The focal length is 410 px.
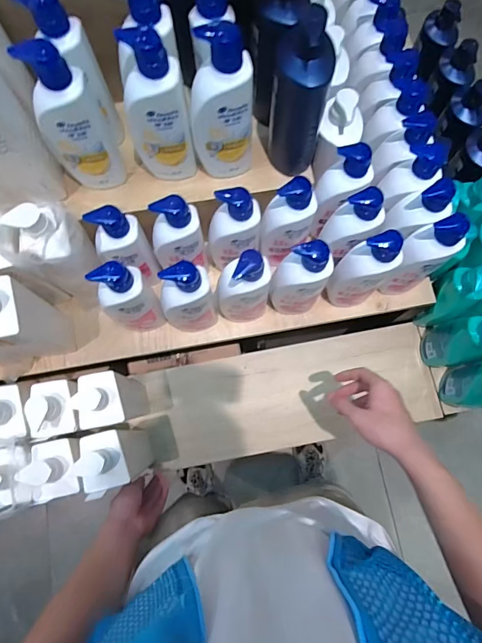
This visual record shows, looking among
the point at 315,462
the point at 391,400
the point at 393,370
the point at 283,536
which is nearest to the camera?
the point at 283,536

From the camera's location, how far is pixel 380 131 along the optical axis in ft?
2.114

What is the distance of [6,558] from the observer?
141.7cm

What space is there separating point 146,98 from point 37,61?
0.379 feet

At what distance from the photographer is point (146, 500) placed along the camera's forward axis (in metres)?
0.715

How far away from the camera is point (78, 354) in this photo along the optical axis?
28.37 inches

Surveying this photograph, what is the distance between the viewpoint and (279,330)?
28.58 inches

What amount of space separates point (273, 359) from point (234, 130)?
1.516ft

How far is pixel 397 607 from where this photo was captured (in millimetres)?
297

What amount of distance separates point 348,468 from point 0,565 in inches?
49.68

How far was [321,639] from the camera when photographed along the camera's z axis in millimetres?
260

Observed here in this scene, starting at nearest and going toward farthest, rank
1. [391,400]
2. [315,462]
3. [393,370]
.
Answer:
[391,400], [393,370], [315,462]

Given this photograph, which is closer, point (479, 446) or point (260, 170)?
point (260, 170)

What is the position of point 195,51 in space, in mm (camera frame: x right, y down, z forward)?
(-60, -357, 538)

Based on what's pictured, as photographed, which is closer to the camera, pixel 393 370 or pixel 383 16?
pixel 383 16

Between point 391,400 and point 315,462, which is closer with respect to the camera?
point 391,400

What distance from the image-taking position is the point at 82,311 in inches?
29.05

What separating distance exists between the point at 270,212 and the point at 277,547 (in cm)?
44.5

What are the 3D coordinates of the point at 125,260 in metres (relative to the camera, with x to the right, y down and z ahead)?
(-0.176, -0.093, 0.620)

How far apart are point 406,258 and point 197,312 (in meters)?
0.321

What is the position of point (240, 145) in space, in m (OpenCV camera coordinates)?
(0.000, -0.249, 0.577)

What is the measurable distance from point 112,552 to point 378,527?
1.195 feet

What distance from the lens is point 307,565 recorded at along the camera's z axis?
345 millimetres
